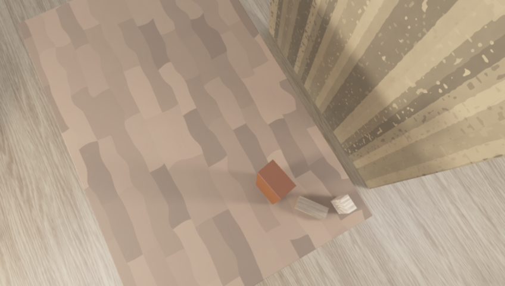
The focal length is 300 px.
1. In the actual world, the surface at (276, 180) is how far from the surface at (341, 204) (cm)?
23 centimeters
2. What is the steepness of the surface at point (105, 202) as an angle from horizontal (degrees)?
0°
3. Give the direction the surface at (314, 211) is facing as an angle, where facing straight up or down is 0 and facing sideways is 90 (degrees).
0°
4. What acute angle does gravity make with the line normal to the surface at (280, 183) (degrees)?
0°
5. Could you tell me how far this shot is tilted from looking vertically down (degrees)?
14°
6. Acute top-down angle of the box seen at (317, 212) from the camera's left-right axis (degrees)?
24°
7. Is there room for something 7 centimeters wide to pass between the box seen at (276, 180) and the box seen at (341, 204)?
yes
